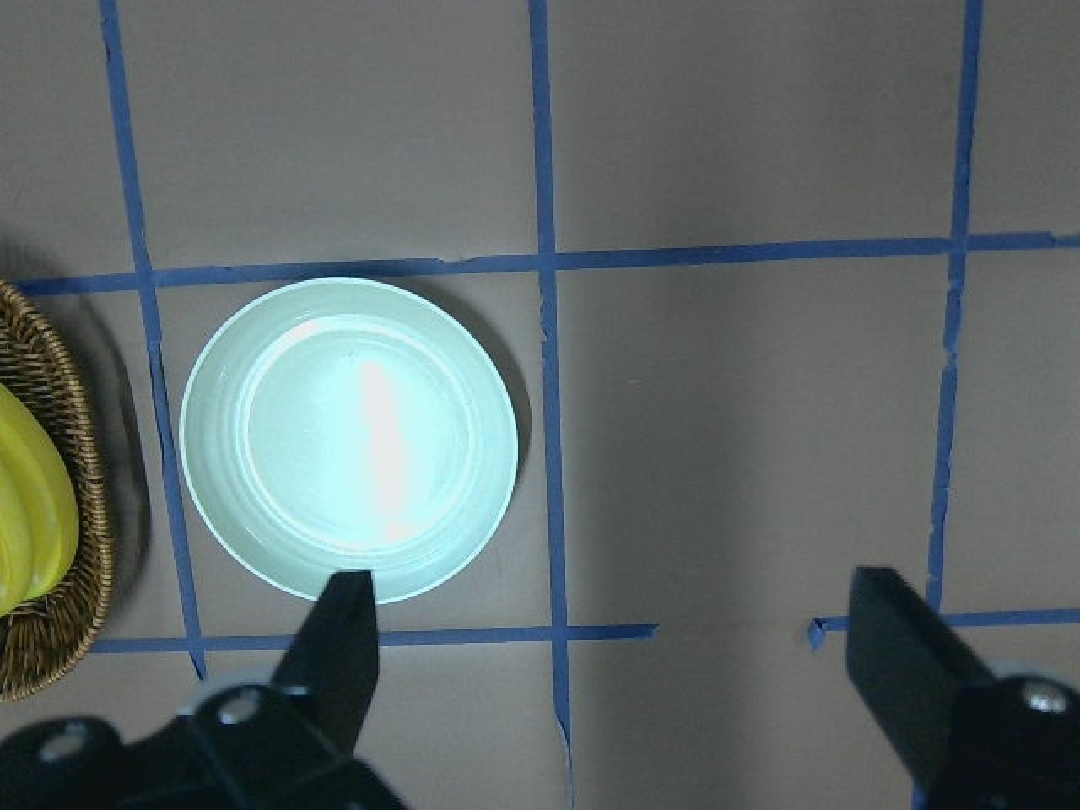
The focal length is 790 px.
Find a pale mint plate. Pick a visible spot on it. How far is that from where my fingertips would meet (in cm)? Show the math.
Where the fingertips would meet: at (610, 593), depth ≈ 15.9 cm
Pale mint plate: at (348, 441), depth ≈ 47.8 cm
Forward = object depth - fingertip depth = 47.8 - 15.9 = 31.9 cm
Right of the fingertips ≈ -13.5 cm
Down from the fingertips ≈ -1.5 cm
Distance = √(forward² + right² + down²) = √(31.9² + (-13.5)² + (-1.5)²) = 34.7 cm
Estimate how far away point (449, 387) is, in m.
0.47
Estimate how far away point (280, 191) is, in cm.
45.5
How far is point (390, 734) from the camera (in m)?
0.53
